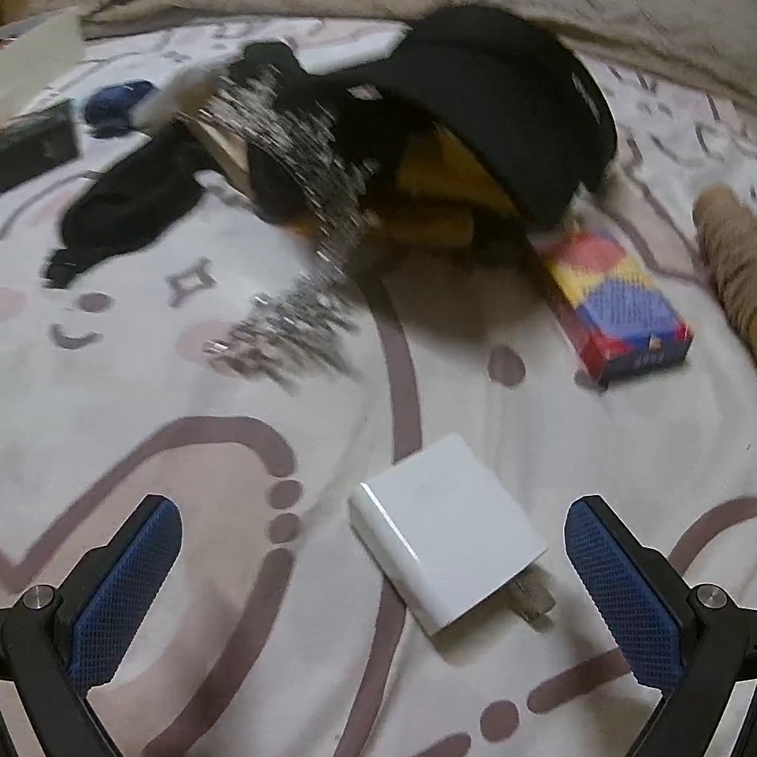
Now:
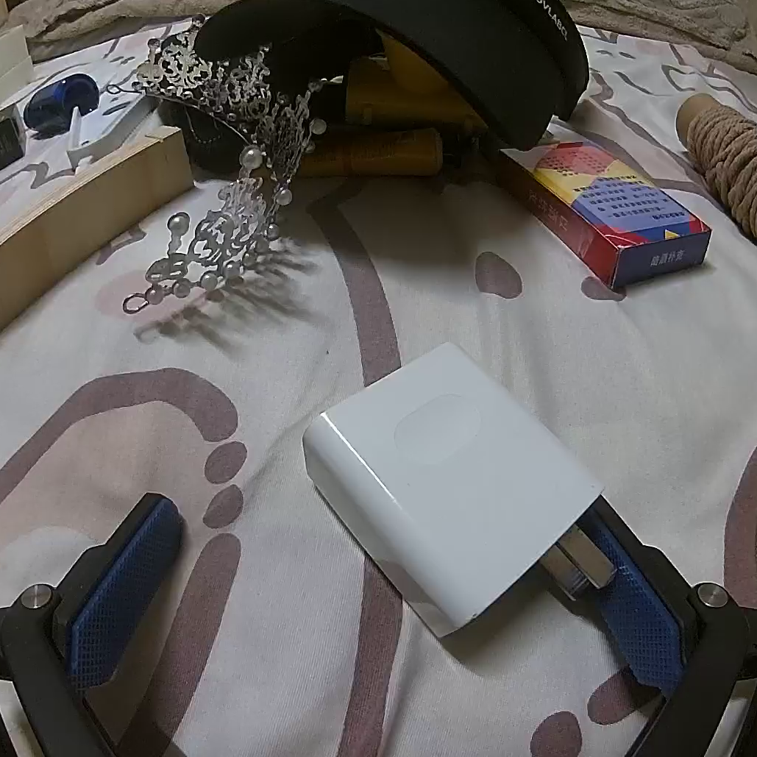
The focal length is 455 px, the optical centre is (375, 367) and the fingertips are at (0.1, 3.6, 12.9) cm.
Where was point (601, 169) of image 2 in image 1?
[610, 267]
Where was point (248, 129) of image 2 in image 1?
[306, 178]
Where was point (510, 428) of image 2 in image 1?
[492, 499]
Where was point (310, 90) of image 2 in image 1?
[367, 168]
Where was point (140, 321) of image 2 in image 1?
[215, 367]
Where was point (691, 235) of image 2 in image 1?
[672, 343]
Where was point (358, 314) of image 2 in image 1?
[392, 383]
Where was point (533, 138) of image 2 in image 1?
[556, 218]
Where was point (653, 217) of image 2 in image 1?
[644, 325]
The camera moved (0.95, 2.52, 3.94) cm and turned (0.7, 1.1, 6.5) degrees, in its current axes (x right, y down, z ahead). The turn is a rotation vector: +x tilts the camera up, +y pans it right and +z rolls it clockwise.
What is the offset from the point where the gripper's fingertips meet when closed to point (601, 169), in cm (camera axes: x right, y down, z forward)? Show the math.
In image 1: (610, 267)
Lens distortion: too large to triangulate
Estimated depth ≈ 17.2 cm
Right of the camera ≈ 10.1 cm
Down from the camera ≈ -8.9 cm
Offset = (right, down, depth) − fingertips = (10.1, -8.9, 17.2) − (0.1, 3.6, 12.9) = (10.0, -12.5, 4.3) cm
Between the fingers? no
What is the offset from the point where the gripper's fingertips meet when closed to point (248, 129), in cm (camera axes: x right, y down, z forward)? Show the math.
In image 1: (306, 178)
Lens distortion: too large to triangulate
Estimated depth ≈ 19.3 cm
Right of the camera ≈ -6.2 cm
Down from the camera ≈ -11.6 cm
Offset = (right, down, depth) − fingertips = (-6.2, -11.6, 19.3) − (0.1, 3.6, 12.9) = (-6.3, -15.2, 6.4) cm
Between the fingers? no
